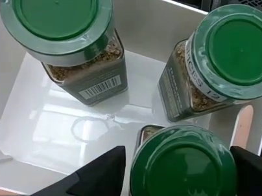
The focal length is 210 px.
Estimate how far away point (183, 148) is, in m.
0.083
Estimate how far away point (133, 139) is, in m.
0.187
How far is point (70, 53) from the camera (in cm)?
8.4
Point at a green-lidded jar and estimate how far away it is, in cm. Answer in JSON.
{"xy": [183, 176], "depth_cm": 8.3}
